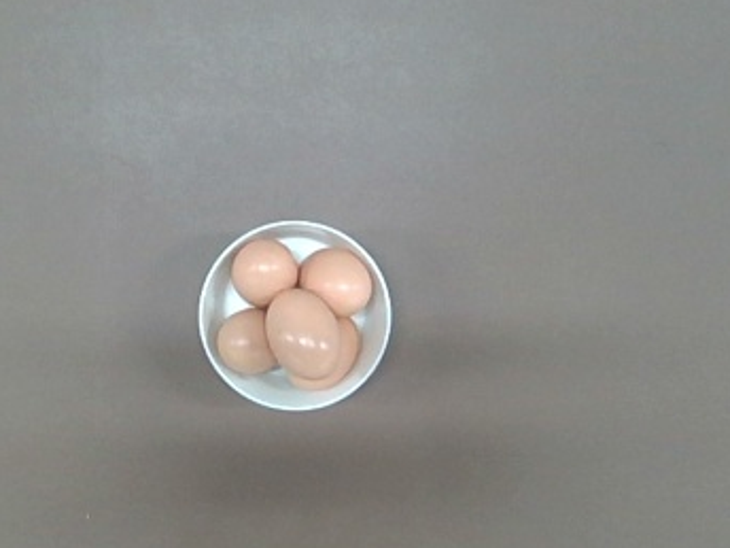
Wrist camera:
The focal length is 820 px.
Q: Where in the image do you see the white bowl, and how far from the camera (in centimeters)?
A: (296, 396), 52.1 cm
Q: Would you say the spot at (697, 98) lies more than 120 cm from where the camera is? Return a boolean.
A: false
